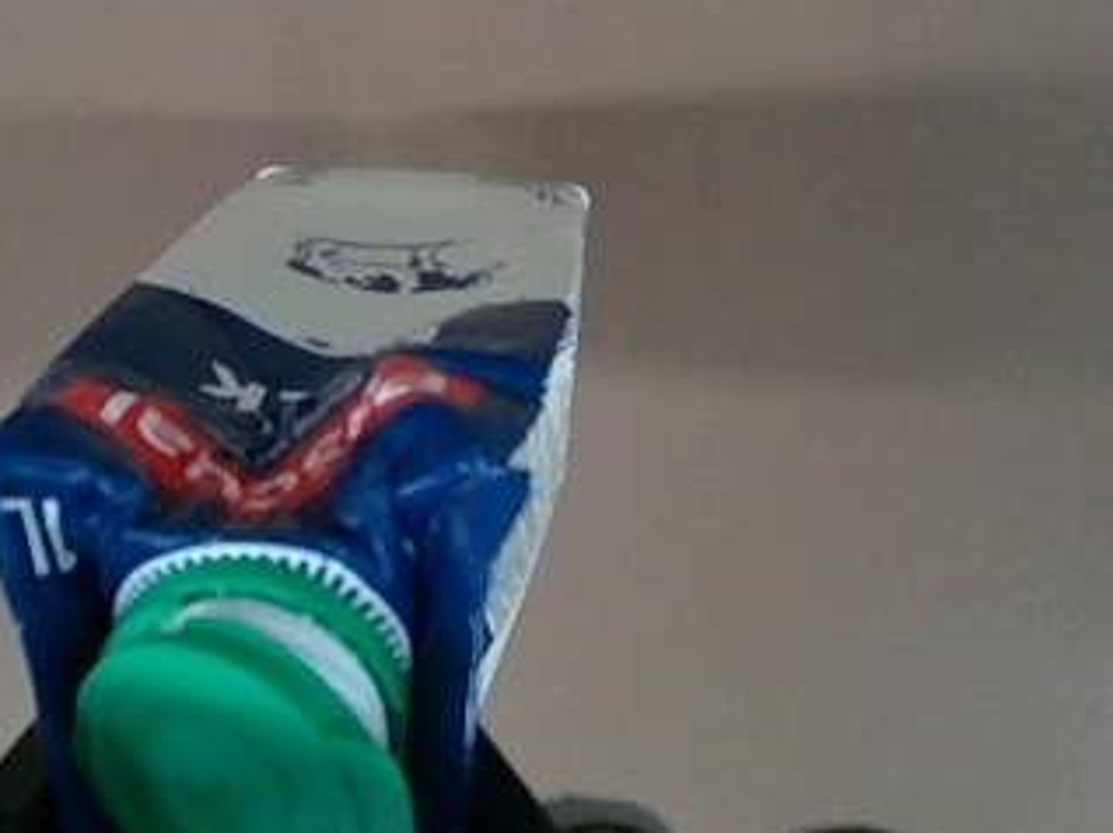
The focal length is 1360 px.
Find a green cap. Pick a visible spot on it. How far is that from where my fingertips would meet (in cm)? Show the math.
Where the fingertips would meet: pixel (276, 736), depth ~ 16.4 cm
Green cap: pixel (243, 694), depth ~ 11.4 cm
Forward = object depth - fingertip depth = 11.4 - 16.4 = -5.0 cm
Right of the fingertips ~ 0.1 cm
Down from the fingertips ~ -2.2 cm
Straight-line distance = sqrt(forward**2 + right**2 + down**2) = sqrt((-5.0)**2 + 0.1**2 + (-2.2)**2) = 5.5 cm
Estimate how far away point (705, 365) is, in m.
0.410
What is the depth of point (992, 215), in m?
0.376
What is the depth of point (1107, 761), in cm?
45.9
